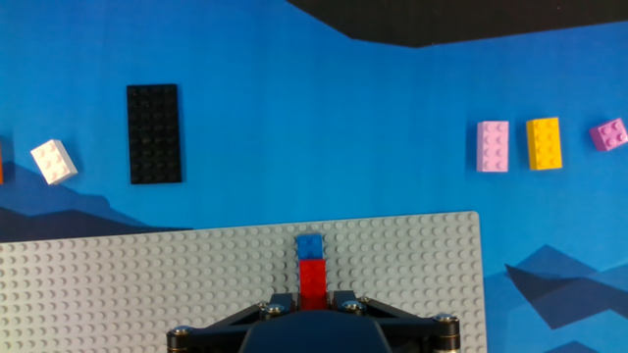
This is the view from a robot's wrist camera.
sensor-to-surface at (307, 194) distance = 293 millimeters
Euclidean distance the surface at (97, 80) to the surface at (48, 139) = 50 millimeters
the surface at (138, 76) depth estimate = 292 millimeters
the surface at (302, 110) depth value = 293 millimeters
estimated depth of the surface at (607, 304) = 295 millimeters
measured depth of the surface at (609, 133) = 285 millimeters
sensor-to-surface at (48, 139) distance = 292 millimeters
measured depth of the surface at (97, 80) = 292 millimeters
